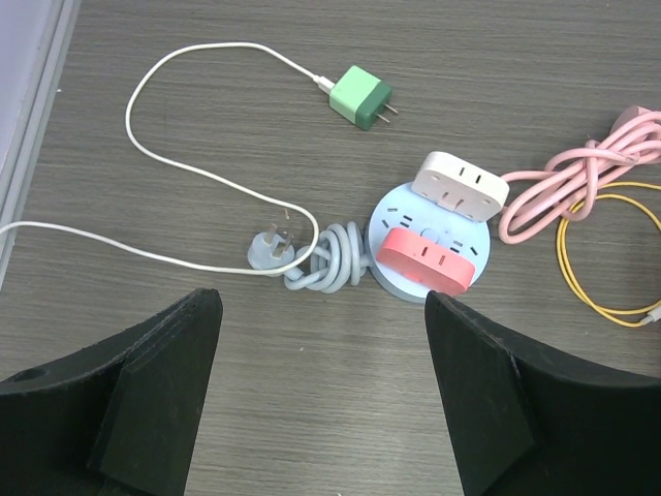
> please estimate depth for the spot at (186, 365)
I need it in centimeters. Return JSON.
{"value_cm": 11.3}
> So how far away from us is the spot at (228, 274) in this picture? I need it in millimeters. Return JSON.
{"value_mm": 351}
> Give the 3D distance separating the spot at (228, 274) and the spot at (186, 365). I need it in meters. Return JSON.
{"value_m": 0.243}
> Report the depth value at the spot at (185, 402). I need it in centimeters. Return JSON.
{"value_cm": 11.2}
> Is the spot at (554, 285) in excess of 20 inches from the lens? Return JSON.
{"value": false}
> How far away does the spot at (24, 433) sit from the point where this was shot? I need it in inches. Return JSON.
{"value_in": 2.1}
